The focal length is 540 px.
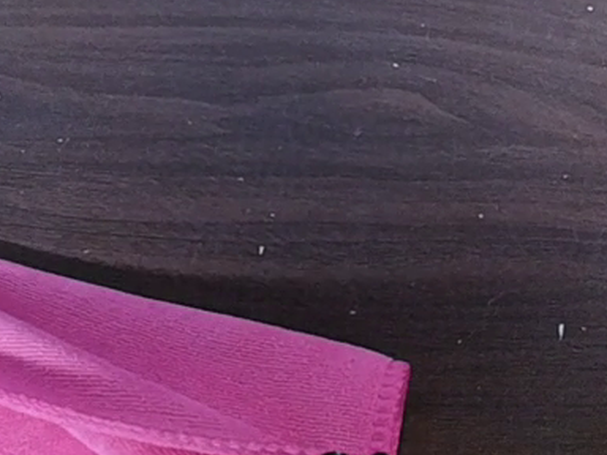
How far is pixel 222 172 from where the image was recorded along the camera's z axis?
196 millimetres

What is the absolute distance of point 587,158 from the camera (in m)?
0.186

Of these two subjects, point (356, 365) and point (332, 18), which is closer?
point (356, 365)

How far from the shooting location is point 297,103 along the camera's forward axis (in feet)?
0.667

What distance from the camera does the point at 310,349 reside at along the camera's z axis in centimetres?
15.4

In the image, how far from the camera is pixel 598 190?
182 millimetres

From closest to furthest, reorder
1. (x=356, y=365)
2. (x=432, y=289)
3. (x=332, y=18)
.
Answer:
1. (x=356, y=365)
2. (x=432, y=289)
3. (x=332, y=18)

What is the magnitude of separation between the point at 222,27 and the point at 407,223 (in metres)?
0.117

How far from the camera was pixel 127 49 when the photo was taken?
8.66 inches

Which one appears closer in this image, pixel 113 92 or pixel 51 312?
pixel 51 312

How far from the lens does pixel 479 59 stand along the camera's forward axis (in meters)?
0.205

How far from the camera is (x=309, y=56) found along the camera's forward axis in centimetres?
21.1

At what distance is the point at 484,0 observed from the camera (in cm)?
21.6

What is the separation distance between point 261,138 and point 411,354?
0.313 feet

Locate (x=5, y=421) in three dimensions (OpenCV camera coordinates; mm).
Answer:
(-107, 70, 164)

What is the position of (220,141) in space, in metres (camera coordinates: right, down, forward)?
(-0.032, -0.032, 0.200)

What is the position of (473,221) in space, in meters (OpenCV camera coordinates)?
(0.060, -0.002, 0.182)

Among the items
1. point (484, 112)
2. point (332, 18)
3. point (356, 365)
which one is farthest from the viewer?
point (332, 18)

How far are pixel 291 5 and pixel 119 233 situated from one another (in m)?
0.121

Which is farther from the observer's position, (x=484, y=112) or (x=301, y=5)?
(x=301, y=5)

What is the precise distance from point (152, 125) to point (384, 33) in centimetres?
10.3

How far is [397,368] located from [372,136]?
0.086 meters

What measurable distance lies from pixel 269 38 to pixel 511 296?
0.140 metres
